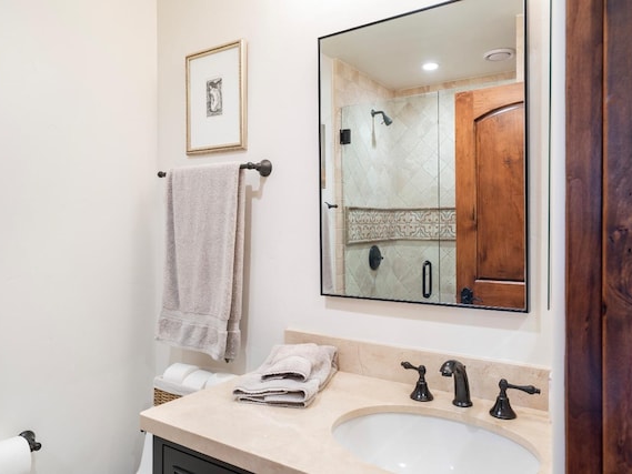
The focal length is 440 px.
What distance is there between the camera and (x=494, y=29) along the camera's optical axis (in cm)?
116

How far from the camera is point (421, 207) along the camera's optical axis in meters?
1.29

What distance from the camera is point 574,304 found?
43cm

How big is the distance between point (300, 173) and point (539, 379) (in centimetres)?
94

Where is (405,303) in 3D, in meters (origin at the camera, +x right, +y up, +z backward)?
(0.27, -0.20, -1.32)

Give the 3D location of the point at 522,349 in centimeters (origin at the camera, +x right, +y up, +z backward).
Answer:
(54, -29, -114)

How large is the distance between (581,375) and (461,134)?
91cm

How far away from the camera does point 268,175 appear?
159 centimetres

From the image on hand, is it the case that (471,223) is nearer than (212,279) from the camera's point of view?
Yes

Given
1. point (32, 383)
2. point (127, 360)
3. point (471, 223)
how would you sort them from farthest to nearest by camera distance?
point (127, 360) → point (32, 383) → point (471, 223)

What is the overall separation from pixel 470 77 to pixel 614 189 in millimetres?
906

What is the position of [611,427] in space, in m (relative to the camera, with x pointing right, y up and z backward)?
(0.27, -0.18, -0.40)

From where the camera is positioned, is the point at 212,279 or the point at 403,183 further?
the point at 212,279

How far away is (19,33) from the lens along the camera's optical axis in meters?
1.45

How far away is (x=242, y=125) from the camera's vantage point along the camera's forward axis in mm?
1628

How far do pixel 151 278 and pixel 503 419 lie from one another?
1.43 meters

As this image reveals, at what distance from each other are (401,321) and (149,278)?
1.10 m

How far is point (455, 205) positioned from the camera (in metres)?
1.24

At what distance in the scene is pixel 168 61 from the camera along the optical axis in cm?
186

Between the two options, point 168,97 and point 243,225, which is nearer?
point 243,225

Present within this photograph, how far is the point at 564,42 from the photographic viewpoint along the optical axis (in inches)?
17.2

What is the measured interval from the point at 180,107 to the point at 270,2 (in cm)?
56

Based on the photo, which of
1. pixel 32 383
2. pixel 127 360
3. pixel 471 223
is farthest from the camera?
pixel 127 360
